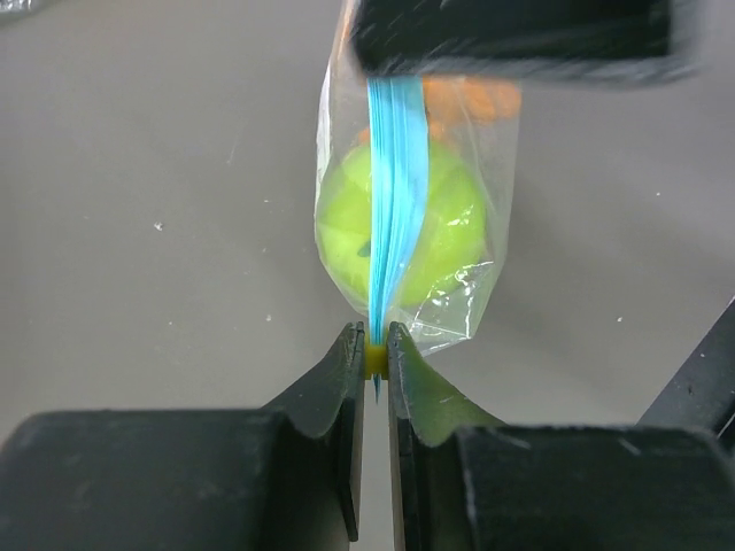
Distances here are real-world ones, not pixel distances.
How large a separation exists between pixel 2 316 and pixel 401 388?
1.101 ft

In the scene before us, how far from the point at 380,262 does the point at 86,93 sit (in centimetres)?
33.2

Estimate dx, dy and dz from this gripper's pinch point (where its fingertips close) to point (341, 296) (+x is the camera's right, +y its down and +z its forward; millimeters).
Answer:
(-20, -7, 126)

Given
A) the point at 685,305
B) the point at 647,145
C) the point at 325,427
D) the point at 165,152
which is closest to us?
the point at 325,427

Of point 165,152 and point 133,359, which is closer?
point 133,359

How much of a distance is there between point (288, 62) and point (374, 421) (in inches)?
10.18

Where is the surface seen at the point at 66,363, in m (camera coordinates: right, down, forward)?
(-0.200, 0.057, 0.289)

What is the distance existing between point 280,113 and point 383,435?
0.745 feet

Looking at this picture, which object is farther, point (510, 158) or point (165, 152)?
point (165, 152)

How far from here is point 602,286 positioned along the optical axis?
0.258 metres

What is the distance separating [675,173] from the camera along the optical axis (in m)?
0.269

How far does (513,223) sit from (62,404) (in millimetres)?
305

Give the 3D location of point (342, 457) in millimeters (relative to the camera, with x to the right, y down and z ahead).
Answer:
(-6, 34, 84)

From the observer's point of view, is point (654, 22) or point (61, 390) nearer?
point (654, 22)

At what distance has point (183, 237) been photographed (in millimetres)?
302

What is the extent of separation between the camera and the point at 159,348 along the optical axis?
0.929ft

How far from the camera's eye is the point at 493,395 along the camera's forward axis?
9.85 inches

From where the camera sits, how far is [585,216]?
269 millimetres

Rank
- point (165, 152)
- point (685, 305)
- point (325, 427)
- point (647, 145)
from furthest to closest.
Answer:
point (165, 152)
point (647, 145)
point (685, 305)
point (325, 427)

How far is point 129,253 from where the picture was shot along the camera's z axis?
0.304 metres

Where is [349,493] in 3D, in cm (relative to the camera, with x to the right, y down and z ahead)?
(-0.5, 4.8, 9.9)

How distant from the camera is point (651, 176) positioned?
0.270m

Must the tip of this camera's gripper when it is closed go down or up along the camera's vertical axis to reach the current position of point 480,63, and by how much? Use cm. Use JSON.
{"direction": "up", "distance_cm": 6.7}

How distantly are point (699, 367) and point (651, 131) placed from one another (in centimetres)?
14.5

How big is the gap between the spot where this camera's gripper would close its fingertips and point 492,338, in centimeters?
12.9

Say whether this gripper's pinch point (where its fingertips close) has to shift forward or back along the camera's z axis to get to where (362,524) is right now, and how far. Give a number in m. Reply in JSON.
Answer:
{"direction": "forward", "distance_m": 0.095}

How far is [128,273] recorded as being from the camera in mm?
300
